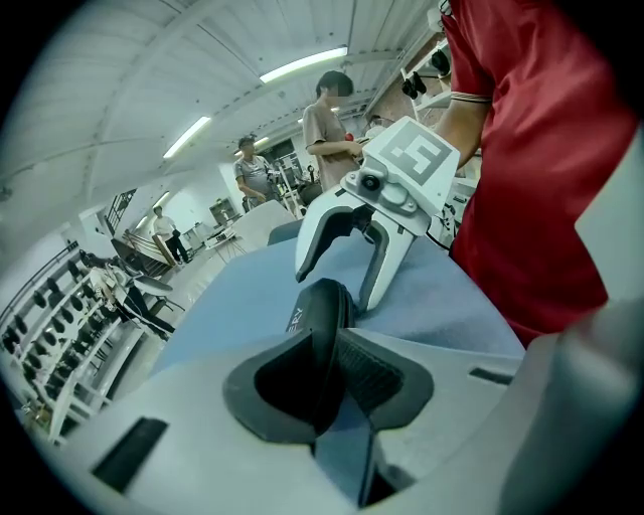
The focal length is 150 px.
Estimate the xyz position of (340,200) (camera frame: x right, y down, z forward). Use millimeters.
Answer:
(19, -62, 166)

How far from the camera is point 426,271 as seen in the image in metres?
0.215

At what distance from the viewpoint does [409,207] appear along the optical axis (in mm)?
148

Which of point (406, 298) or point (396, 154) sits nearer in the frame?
point (396, 154)

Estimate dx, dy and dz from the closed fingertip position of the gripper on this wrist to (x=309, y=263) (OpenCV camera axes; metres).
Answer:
(-0.023, -0.045, 0.053)

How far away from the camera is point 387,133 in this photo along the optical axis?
0.439ft

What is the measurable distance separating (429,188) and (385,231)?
0.211 ft

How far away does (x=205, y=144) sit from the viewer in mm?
2905

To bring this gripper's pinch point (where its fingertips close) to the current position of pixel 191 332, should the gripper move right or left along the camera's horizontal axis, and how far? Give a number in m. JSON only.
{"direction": "left", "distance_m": 0.325}

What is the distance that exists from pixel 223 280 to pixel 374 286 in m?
0.468

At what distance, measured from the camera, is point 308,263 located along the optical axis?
6.40 inches

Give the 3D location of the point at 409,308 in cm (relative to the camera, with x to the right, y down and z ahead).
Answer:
(11.3, 7.0, 17.9)

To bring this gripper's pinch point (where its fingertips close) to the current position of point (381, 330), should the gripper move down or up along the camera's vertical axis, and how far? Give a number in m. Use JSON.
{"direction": "down", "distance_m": 0.039}

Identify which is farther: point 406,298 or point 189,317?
point 189,317

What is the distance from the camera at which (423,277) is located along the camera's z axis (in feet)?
0.686

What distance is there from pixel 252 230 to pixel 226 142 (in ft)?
16.494

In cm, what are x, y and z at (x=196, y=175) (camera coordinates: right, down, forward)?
(-420.9, -266.1, 381.9)

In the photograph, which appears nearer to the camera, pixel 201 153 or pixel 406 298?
pixel 406 298

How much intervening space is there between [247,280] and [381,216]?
0.374m

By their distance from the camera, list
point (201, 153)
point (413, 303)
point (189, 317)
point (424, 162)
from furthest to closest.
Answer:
point (201, 153) → point (189, 317) → point (413, 303) → point (424, 162)

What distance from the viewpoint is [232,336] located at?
0.239 meters

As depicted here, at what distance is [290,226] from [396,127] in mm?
496

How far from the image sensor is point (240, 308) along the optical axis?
0.299 meters

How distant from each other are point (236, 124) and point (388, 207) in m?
4.824

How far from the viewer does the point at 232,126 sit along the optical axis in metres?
2.818

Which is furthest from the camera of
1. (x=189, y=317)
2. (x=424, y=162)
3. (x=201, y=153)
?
(x=201, y=153)

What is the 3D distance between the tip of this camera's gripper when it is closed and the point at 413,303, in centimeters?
13.4
